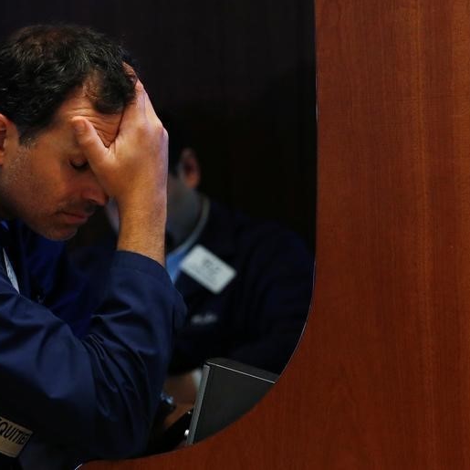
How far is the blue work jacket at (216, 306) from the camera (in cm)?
507.1
